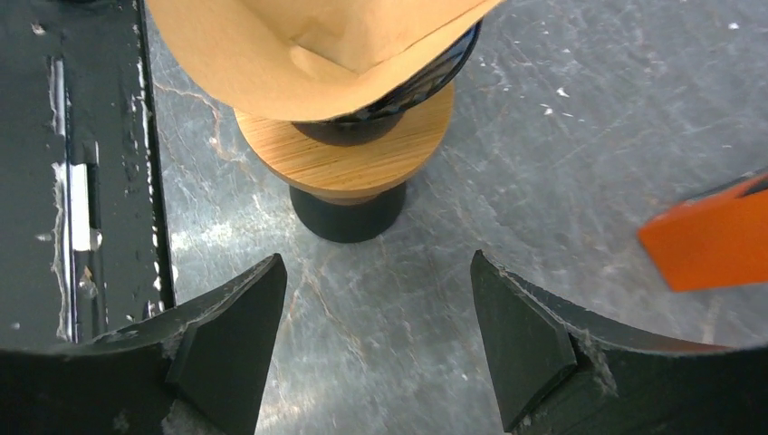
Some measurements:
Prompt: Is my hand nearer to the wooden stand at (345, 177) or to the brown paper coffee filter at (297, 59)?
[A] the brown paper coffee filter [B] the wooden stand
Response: B

